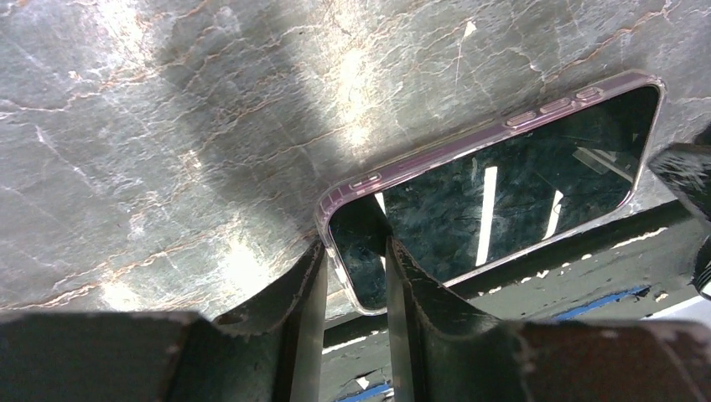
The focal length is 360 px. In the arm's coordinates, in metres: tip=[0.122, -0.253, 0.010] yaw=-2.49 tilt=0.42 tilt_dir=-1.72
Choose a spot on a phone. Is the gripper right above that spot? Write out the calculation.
Phone: pixel (492, 194)
Spot straight below the gripper: (357, 247)
Offset right in the picture ≈ 0.059 m
Offset up in the picture ≈ 0.016 m
Picture right, in the arm's axes = (cos(yaw), sin(yaw)) = (cos(-2.49), sin(-2.49)) = (-0.795, -0.606)
Picture up, in the arm's axes = (-sin(yaw), cos(yaw)) = (0.606, -0.795)
Move = offset right * picture right + offset up * picture up = 0.059 * (-0.795, -0.606) + 0.016 * (0.606, -0.795) = (-0.037, -0.048) m
New position = tip + move = (0.122, -0.253) + (-0.037, -0.048) = (0.085, -0.301) m
Distance to move = sqrt((-0.037)^2 + (-0.048)^2) = 0.061 m
Lined up (within 0.02 m)? 0.061 >= 0.02, so no
